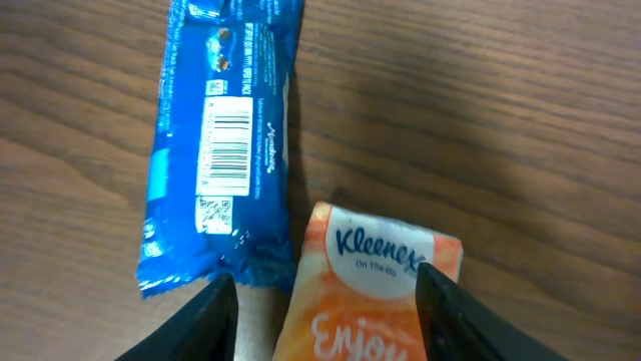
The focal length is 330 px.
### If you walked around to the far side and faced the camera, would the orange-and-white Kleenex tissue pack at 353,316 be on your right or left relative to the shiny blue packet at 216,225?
left

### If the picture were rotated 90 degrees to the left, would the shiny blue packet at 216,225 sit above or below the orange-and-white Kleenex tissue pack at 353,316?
below

